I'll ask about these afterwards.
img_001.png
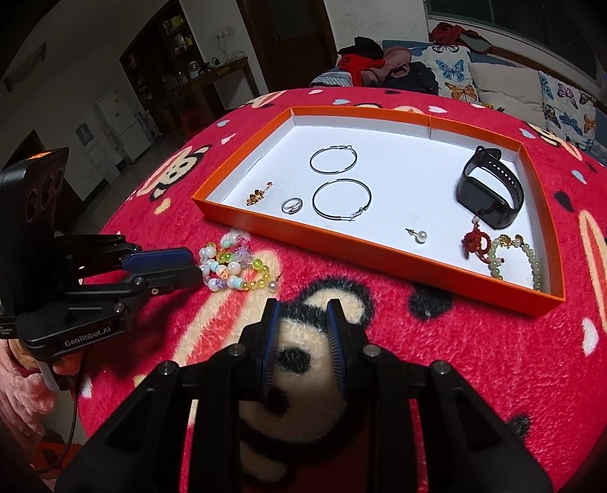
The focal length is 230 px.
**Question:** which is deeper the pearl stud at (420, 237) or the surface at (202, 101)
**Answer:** the surface at (202, 101)

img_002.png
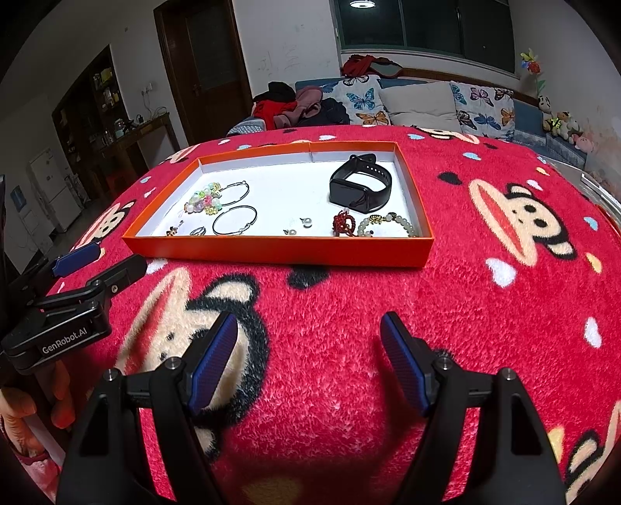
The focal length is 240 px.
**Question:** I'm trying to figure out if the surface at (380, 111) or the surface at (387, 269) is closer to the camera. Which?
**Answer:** the surface at (387, 269)

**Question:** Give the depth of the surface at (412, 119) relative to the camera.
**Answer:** 1350 millimeters

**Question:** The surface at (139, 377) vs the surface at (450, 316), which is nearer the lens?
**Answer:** the surface at (139, 377)

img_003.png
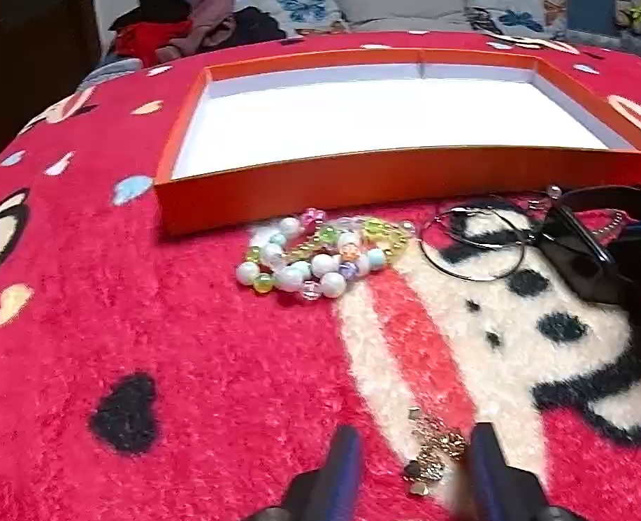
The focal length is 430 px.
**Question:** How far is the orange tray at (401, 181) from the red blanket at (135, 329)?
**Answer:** 139 millimeters

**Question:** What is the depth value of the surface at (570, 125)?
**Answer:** 288 millimeters

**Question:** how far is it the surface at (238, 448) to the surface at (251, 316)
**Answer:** 55 millimeters

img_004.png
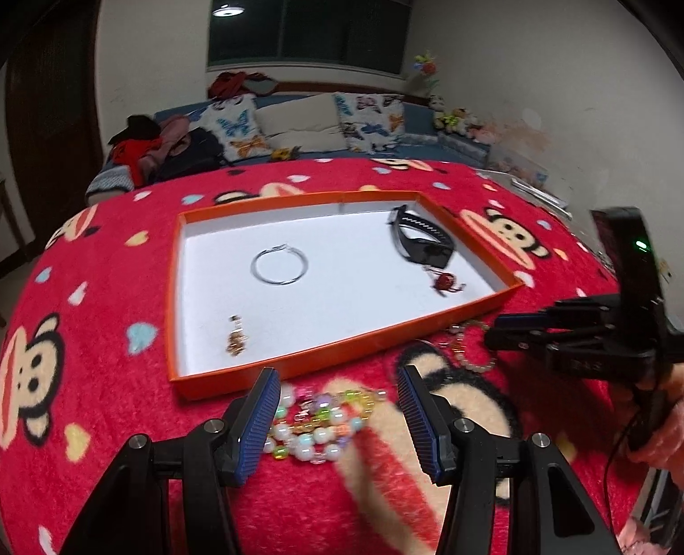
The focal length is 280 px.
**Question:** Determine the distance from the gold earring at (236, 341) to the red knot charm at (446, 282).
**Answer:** 188 millimeters

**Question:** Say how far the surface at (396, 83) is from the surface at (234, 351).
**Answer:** 3185 millimeters

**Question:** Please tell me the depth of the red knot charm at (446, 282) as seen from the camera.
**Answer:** 244 millimeters

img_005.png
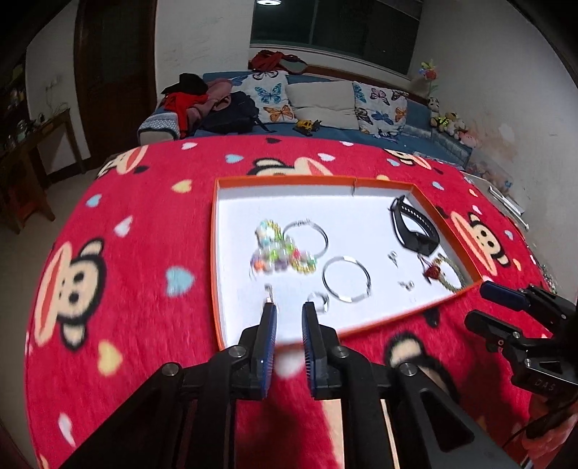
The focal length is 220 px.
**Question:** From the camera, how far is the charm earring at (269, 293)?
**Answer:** 190 millimeters

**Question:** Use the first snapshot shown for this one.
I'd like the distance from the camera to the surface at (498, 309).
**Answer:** 107 millimeters

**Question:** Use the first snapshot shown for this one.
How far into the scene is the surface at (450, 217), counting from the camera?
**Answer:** 153 millimeters

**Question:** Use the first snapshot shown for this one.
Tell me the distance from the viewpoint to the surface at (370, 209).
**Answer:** 176 millimeters

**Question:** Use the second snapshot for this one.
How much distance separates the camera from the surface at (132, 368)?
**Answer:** 127 millimeters

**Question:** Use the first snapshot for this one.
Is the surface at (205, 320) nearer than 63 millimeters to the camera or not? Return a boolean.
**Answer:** false

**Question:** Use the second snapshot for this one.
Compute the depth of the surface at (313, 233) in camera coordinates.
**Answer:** 207 millimeters

